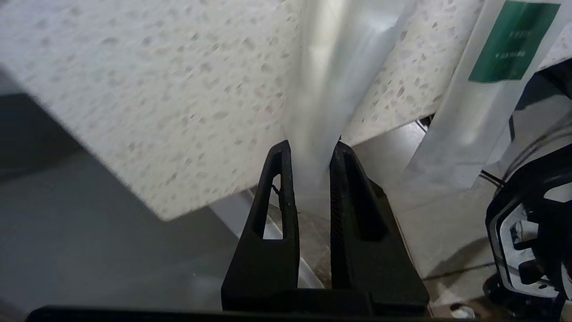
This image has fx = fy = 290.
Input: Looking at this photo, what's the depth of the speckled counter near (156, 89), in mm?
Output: The speckled counter near (156, 89) sits about 134 mm away.
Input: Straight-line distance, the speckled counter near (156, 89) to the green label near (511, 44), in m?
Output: Close to 0.148 m.
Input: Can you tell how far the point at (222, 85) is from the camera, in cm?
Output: Close to 13.3 cm.
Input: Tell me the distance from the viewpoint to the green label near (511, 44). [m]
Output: I'd estimate 0.109 m.
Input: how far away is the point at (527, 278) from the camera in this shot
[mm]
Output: The point at (527, 278) sits about 236 mm away.
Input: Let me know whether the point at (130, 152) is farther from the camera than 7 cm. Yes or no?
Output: Yes.
